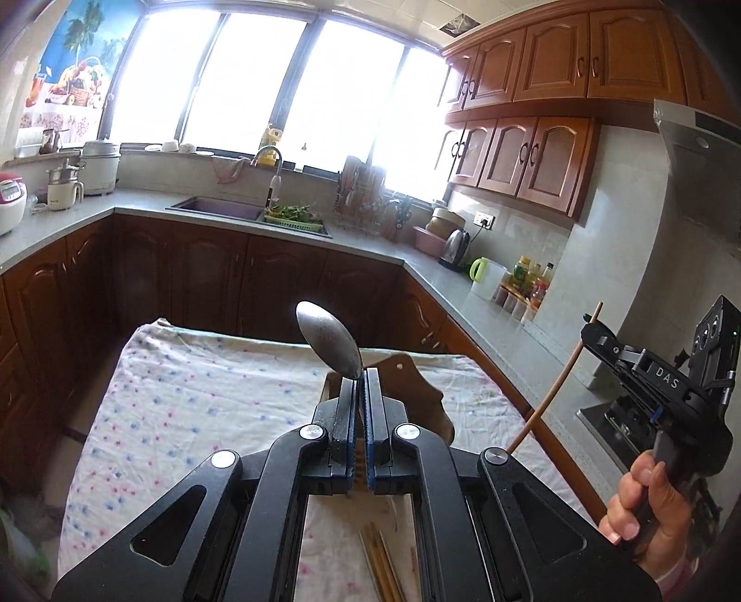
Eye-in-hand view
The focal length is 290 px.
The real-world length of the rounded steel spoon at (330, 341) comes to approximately 0.035 m.
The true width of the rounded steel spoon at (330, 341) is 0.014 m.
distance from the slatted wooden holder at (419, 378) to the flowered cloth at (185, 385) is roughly 0.348 m
